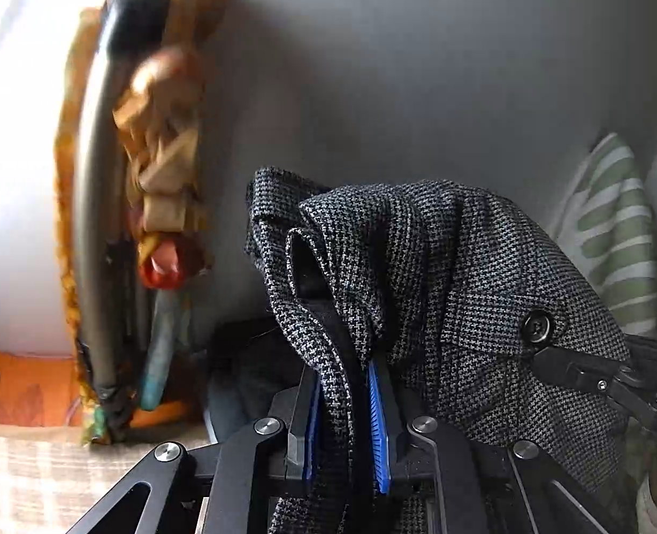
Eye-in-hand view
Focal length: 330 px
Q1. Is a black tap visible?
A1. Nope

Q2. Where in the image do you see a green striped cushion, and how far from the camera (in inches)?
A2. (614, 237), 14 inches

